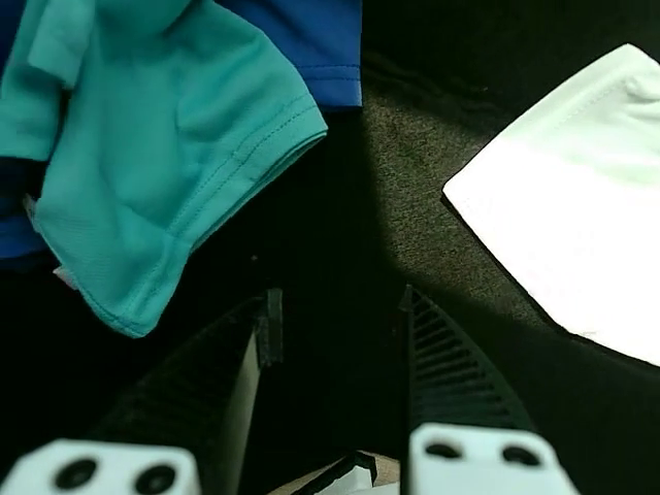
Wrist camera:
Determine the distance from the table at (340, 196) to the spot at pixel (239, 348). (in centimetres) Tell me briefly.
Just about 13.6 centimetres.
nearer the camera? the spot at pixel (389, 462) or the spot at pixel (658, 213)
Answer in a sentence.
It's the spot at pixel (658, 213).
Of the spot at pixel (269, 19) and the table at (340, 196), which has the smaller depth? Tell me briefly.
The spot at pixel (269, 19), I think.
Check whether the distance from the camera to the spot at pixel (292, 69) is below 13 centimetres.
No
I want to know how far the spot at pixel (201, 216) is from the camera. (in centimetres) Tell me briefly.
Around 22.1 centimetres.
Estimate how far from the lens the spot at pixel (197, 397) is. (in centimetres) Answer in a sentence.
It's 9.3 centimetres away.
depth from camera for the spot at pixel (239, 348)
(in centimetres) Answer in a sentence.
Its depth is about 11.1 centimetres.
